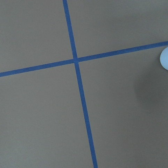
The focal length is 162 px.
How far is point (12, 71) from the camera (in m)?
0.396
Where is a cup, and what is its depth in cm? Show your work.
Pixel: (167, 59)
Edges: (166, 47), (166, 69)
Apparent size = 69 - 47 = 22 px
Real size ≈ 4.9 cm
Depth = focal length × real size / apparent size = 162 × 4.9 / 22 = 36.1 cm
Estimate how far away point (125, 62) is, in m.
0.386
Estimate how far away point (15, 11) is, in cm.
39.5
